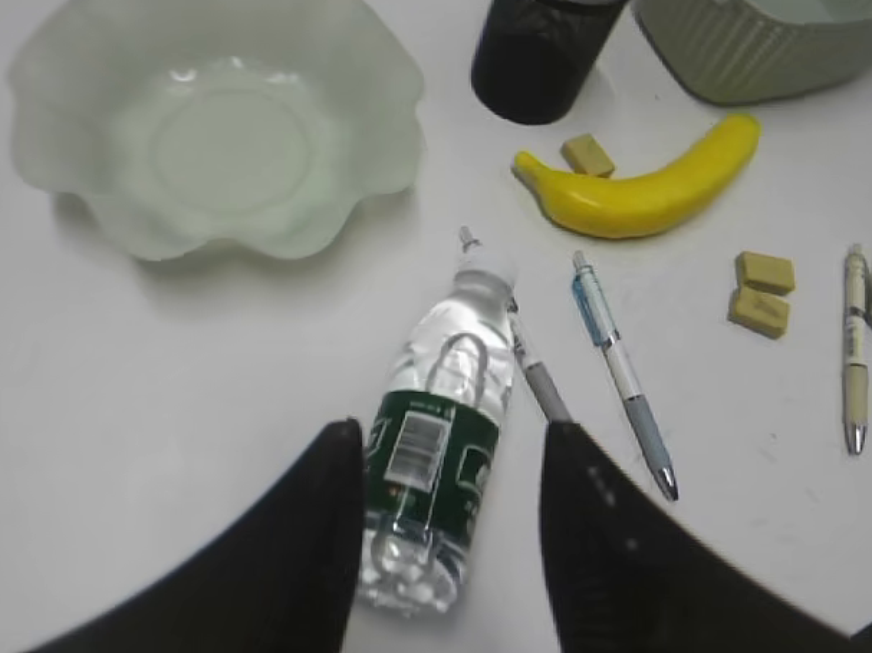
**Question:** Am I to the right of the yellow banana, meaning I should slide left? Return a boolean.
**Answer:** false

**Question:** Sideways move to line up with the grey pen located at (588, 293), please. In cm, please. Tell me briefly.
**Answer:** That's 8.3 centimetres to the right.

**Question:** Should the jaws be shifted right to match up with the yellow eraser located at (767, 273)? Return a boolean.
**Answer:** true

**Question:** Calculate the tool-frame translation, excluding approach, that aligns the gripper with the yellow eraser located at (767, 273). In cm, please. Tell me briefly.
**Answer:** Move 19.7 centimetres to the right and 7.8 centimetres down.

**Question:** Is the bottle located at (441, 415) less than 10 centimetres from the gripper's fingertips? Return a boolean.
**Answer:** false

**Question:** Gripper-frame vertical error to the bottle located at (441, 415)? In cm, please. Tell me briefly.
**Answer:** Shift 9.4 centimetres down.

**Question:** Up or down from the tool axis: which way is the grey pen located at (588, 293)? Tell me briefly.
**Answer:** Move down.

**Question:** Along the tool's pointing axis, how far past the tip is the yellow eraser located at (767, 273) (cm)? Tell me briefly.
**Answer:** The yellow eraser located at (767, 273) is 30.6 centimetres ahead.

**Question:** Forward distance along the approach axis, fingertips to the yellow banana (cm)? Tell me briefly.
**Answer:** About 30.6 centimetres along the axis.

